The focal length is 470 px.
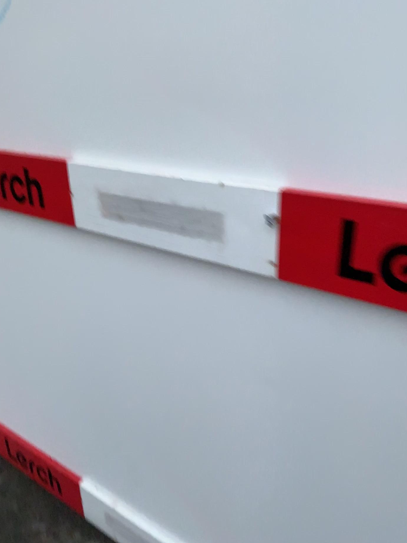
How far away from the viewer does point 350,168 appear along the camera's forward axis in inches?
25.3

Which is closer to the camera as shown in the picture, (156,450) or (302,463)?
(302,463)

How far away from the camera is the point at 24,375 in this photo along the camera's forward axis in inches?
58.4

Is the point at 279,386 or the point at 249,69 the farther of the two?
the point at 279,386

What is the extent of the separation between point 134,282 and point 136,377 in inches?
10.1

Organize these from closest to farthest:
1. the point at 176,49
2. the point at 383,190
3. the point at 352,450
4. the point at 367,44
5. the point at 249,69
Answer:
the point at 367,44, the point at 383,190, the point at 249,69, the point at 176,49, the point at 352,450

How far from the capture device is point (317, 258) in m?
0.70

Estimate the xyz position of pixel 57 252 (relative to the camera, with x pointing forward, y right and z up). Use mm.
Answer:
(1149, -358, 47)

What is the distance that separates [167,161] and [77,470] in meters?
1.08

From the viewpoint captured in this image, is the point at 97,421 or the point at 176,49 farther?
the point at 97,421

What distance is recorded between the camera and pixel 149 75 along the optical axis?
794 millimetres

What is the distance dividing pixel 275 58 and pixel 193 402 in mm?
701

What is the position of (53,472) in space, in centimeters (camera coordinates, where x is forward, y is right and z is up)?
(154, -49, -65)

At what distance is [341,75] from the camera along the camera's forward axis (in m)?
0.61

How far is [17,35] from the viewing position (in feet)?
3.18

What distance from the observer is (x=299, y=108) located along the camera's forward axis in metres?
0.66

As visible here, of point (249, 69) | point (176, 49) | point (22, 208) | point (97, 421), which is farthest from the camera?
point (97, 421)

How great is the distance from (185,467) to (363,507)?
0.44 m

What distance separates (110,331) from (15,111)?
0.55 m

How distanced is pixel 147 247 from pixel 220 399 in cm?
34

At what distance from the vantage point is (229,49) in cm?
69

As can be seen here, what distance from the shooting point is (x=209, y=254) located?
82cm

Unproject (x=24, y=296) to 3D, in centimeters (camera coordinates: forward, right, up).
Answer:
(132, -50, -7)
